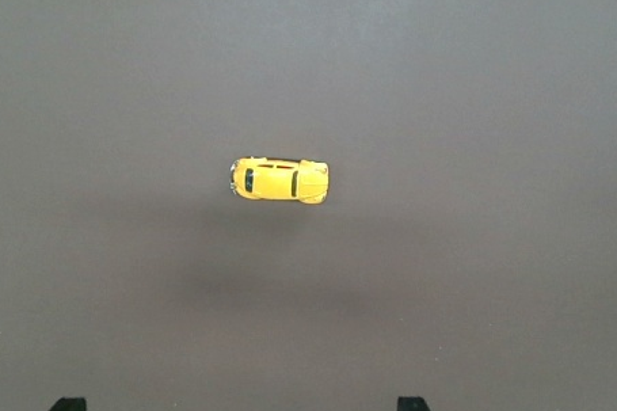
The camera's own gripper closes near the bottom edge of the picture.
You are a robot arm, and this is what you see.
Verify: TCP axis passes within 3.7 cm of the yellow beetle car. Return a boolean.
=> false
